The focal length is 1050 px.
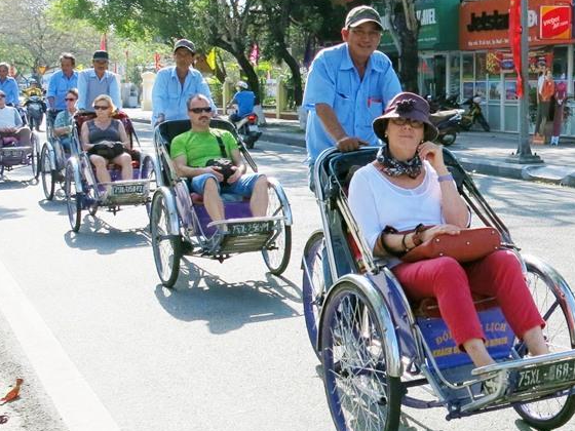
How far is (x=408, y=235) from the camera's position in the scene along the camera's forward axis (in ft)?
15.3

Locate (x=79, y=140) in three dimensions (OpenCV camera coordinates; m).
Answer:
(-2.41, -0.87, 12.01)

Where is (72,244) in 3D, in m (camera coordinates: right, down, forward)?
(-2.22, 0.30, 10.71)

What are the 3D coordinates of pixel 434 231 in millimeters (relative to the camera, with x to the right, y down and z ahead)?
(634, 68, 4540)

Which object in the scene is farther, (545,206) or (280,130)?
(280,130)

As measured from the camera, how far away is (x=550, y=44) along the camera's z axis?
987 inches

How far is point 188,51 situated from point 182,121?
101 cm

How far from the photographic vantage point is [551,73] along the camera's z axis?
2542cm

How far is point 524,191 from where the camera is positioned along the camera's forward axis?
15.1 m

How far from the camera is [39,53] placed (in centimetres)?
6656

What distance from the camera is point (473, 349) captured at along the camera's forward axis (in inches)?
165

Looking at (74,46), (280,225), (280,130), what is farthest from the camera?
(74,46)

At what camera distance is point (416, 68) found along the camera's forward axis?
25354 mm

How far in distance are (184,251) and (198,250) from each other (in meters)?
0.12

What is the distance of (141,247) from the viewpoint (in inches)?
412

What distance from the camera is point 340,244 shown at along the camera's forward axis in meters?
5.41

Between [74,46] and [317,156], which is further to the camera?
[74,46]

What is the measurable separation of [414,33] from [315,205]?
1316cm

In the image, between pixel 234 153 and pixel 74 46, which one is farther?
pixel 74 46

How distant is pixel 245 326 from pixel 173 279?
1458mm

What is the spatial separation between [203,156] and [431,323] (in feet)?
15.6

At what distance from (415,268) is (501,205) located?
9.00 metres

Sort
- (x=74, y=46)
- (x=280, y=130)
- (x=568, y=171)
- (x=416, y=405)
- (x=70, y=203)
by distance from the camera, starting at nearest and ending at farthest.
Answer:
(x=416, y=405), (x=70, y=203), (x=568, y=171), (x=280, y=130), (x=74, y=46)
